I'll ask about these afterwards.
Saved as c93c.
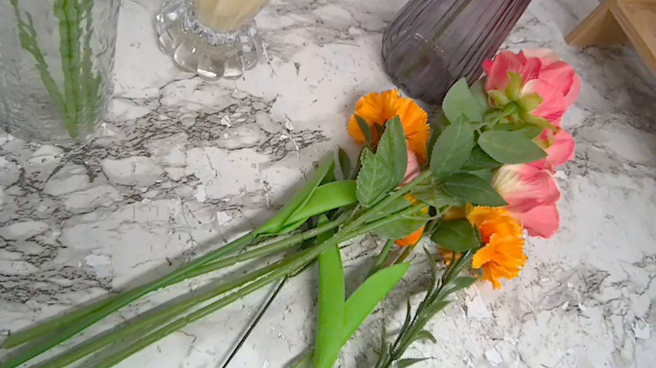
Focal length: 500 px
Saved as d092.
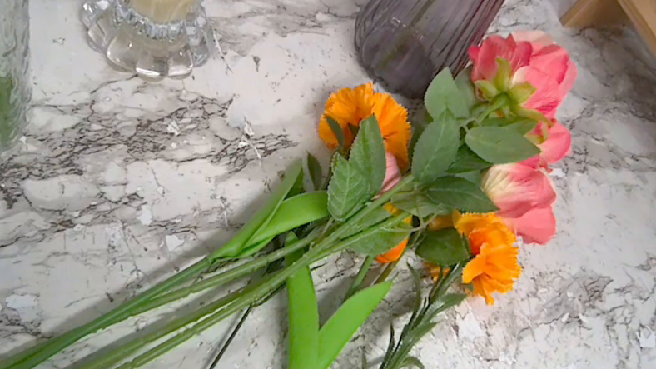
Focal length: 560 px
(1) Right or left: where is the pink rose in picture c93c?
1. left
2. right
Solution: 2.
